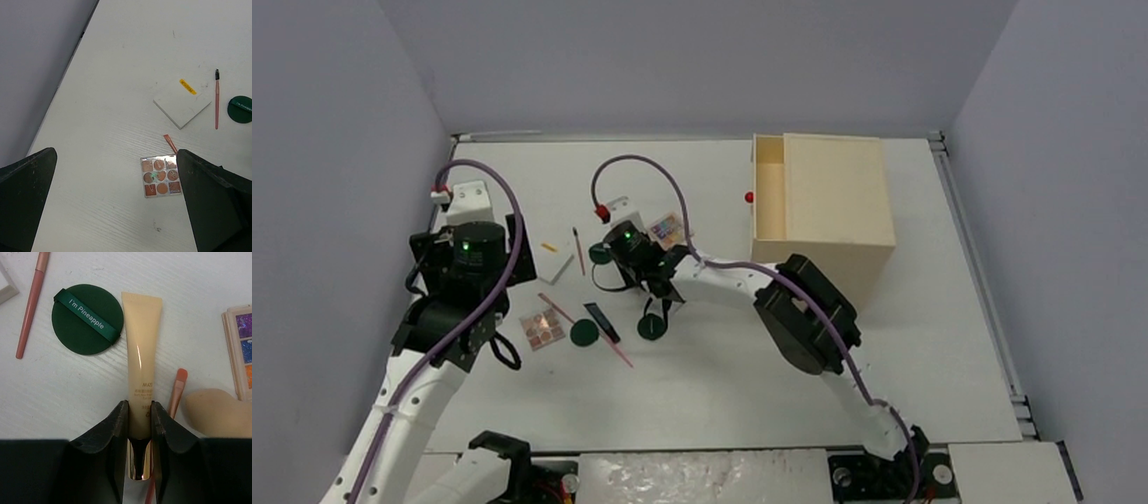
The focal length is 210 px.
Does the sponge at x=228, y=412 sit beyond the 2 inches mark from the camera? yep
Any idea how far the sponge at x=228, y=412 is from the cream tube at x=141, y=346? That's roughly 2.8 inches.
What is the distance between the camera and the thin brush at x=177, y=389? It's roughly 6.0 inches from the lens.
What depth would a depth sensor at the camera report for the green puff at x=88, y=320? 5.8 inches or so.
